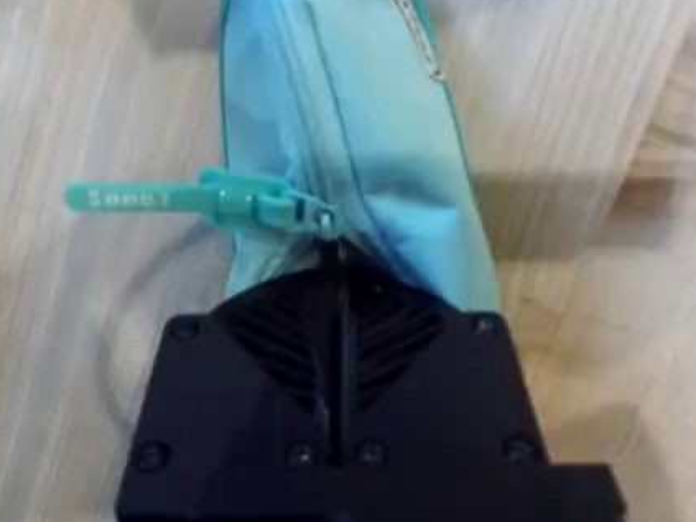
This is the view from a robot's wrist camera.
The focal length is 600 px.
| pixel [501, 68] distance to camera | 24 cm |
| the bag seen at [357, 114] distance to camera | 18 cm |
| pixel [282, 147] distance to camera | 18 cm |
